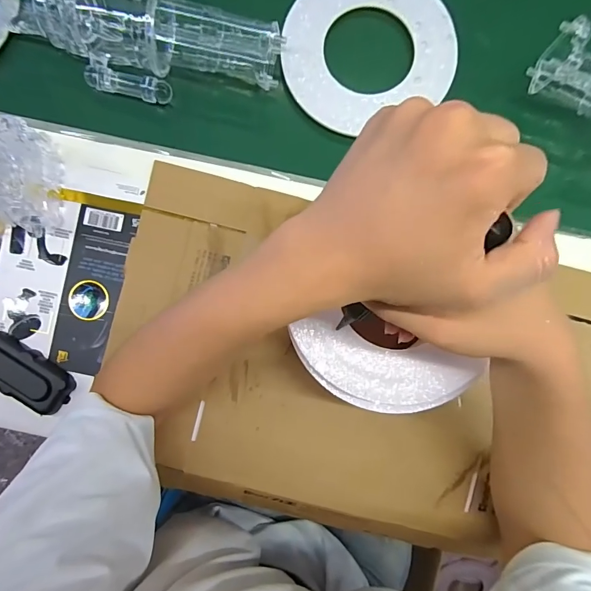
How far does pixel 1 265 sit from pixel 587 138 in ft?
2.31

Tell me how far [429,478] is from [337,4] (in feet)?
1.77

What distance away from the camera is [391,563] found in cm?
54.5

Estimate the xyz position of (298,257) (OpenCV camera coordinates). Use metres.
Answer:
(-0.001, -0.019, 0.227)

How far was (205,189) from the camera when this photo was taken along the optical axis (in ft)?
1.43

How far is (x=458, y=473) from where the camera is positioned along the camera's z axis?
1.379ft

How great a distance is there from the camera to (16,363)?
357 mm

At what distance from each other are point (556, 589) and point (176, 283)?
16.63 inches

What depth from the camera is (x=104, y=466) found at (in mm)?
244

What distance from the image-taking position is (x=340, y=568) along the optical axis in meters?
0.46

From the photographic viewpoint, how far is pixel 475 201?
0.18 m

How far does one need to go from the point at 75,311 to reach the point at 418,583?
0.78m

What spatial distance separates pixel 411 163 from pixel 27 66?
1.614ft

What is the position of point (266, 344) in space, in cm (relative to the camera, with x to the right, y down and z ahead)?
(-3.5, 5.7, 41.6)

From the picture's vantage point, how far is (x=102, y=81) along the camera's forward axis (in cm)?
44.2

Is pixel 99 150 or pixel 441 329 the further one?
pixel 99 150

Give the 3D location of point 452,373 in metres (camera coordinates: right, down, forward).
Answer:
(0.132, 0.071, 0.347)

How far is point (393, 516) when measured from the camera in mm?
409

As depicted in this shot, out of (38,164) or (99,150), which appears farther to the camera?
(99,150)

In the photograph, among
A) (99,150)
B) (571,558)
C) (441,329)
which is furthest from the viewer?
(99,150)

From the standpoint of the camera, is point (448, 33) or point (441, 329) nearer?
point (441, 329)

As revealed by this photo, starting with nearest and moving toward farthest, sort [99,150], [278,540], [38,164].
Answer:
[38,164] → [99,150] → [278,540]

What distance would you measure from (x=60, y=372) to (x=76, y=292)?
8.9 centimetres
